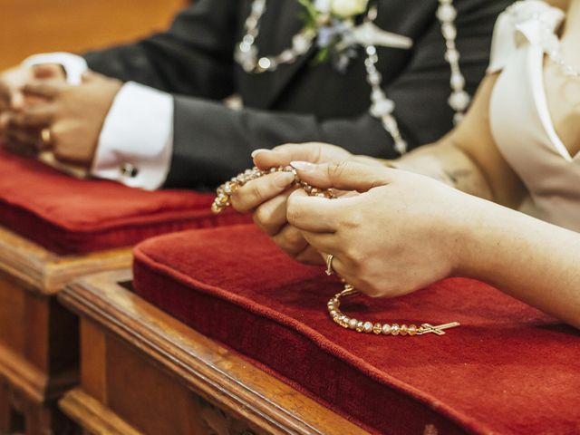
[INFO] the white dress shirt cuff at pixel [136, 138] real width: 0.064 m.
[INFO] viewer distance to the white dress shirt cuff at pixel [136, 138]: 1.185 m.
